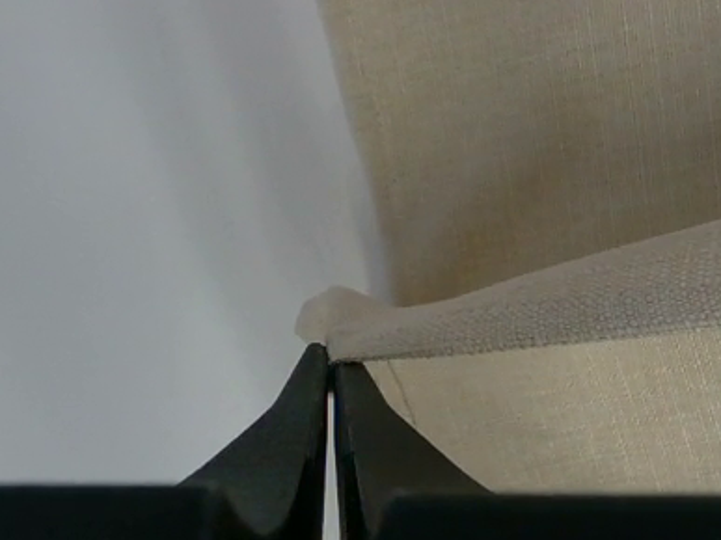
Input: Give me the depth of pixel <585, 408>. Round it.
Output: 8 inches
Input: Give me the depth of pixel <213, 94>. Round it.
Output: 9 inches
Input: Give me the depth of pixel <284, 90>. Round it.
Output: 9 inches
